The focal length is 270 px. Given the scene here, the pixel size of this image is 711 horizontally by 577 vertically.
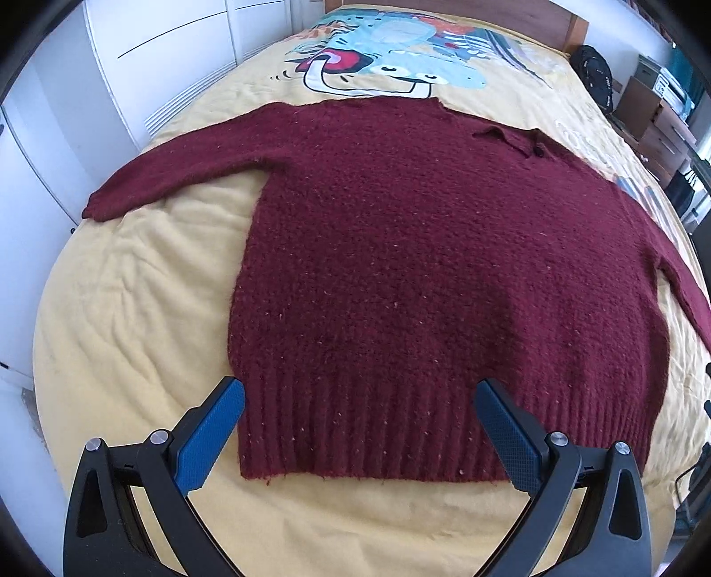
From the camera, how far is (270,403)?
0.544 feet

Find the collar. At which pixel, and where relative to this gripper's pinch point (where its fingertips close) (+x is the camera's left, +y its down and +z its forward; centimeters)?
(516, 137), offset (-22.4, -25.5, 15.7)

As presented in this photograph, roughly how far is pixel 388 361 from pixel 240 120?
37.9 cm

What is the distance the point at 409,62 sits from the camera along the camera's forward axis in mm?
457

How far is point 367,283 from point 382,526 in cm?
17.9

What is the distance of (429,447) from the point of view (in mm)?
154

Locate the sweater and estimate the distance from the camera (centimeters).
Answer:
(421, 266), 20.4 centimeters

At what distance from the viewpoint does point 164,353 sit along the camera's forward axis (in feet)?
0.607

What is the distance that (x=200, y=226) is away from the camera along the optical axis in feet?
0.782

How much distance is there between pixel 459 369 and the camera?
0.578ft

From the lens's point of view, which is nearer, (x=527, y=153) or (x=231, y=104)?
(x=527, y=153)

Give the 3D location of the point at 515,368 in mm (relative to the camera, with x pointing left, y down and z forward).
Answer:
(-114, 53, 168)

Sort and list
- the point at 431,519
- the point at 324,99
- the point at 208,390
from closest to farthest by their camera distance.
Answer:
the point at 431,519
the point at 208,390
the point at 324,99

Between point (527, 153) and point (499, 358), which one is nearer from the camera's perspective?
point (499, 358)

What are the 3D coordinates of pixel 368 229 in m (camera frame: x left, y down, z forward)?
(-0.009, -0.053, 0.218)

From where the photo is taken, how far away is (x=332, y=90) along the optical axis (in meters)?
0.364

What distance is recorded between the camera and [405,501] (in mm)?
143

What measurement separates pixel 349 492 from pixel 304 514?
3.8cm

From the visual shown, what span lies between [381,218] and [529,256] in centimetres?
13.8
